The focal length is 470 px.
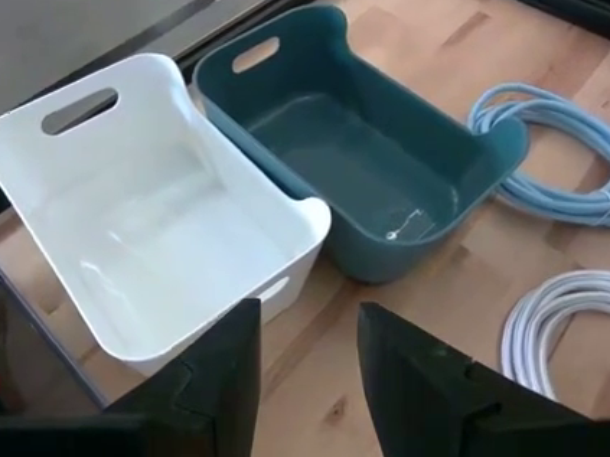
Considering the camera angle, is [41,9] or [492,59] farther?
[41,9]

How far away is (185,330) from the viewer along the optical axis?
0.982 ft

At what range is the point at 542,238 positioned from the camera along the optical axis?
361 millimetres

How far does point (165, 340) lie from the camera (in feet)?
0.967

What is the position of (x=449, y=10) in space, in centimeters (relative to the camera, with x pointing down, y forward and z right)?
(-23.2, 51.6, 15.3)

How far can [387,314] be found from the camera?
0.322 feet

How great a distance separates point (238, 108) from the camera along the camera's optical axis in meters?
0.377

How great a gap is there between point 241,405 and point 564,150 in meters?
0.418

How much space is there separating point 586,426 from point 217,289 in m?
0.289

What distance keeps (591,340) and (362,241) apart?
0.176 metres

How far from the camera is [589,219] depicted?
358mm

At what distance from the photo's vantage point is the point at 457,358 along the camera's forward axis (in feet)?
0.255

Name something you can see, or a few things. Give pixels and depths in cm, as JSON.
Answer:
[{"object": "white bin", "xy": [163, 235], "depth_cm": 33.5}]

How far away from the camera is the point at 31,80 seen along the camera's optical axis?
1.738 meters

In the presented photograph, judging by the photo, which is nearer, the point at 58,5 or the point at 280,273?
the point at 280,273

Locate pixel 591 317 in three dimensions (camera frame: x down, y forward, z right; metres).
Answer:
(0.060, 0.327, 0.192)

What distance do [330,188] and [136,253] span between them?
0.511 ft
